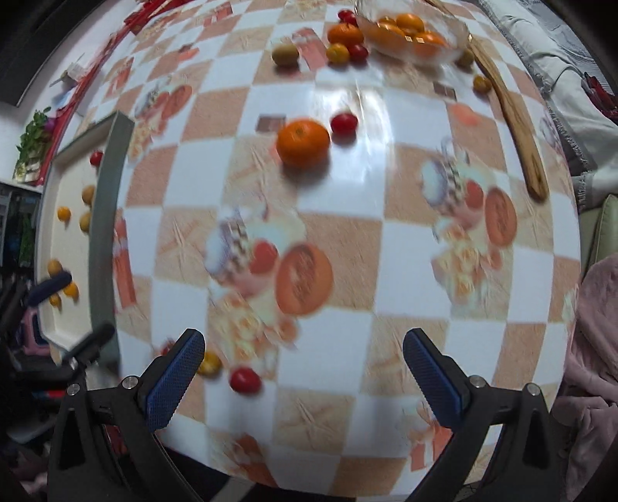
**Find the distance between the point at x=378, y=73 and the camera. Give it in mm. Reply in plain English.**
I'd say 167 millimeters.

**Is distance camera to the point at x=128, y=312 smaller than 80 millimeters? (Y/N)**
N

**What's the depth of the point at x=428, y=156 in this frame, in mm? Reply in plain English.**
Close to 159 millimeters.

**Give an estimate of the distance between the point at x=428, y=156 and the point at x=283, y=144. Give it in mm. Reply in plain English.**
They're about 116 millimeters apart.

